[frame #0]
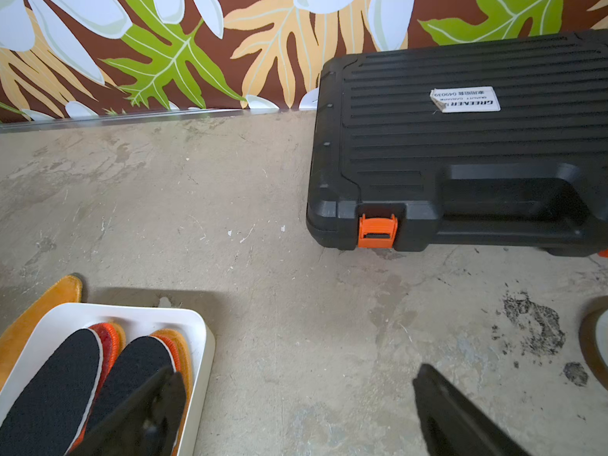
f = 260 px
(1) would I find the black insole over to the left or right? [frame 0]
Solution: left
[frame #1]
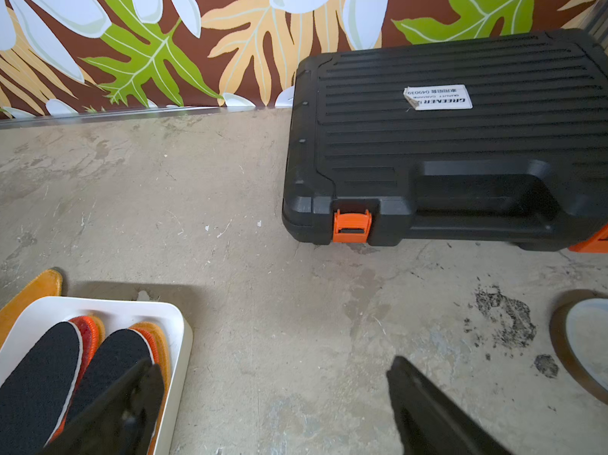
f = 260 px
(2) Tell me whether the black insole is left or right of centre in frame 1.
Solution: left
